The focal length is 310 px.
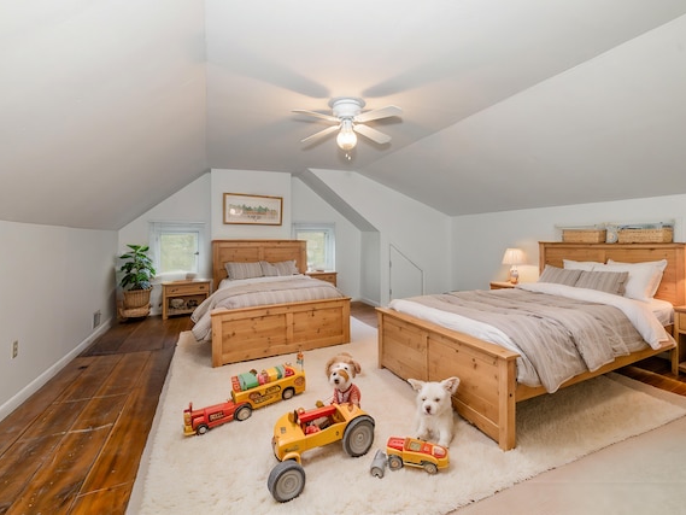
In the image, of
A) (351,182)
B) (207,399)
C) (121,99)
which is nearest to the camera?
(121,99)

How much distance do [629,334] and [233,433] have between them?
119 inches

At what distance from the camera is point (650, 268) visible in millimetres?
3025

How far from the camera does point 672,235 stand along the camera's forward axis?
3.10m

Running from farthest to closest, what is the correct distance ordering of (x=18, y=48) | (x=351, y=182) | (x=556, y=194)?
1. (x=351, y=182)
2. (x=556, y=194)
3. (x=18, y=48)

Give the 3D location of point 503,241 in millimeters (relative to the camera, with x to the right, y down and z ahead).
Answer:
(2563, -251, 4994)

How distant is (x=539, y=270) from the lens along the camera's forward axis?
13.9 feet

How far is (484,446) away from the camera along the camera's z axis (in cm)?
185

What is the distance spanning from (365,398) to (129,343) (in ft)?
10.1

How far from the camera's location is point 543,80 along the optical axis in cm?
244

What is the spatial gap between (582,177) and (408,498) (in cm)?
359

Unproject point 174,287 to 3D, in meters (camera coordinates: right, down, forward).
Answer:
(-2.62, 0.47, 4.87)

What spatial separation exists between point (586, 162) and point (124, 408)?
184 inches

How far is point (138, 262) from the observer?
187 inches

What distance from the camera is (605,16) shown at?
1.75 meters

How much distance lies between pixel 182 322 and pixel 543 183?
5249 mm

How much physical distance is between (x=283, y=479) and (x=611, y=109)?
11.2 feet

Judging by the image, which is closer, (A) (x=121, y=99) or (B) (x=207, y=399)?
(A) (x=121, y=99)

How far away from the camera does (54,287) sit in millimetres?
2941

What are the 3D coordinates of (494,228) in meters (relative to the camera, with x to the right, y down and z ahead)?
(2.50, -0.48, 5.14)

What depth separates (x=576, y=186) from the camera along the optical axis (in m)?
3.57

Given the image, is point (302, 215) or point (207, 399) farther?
point (302, 215)

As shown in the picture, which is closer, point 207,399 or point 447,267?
point 207,399
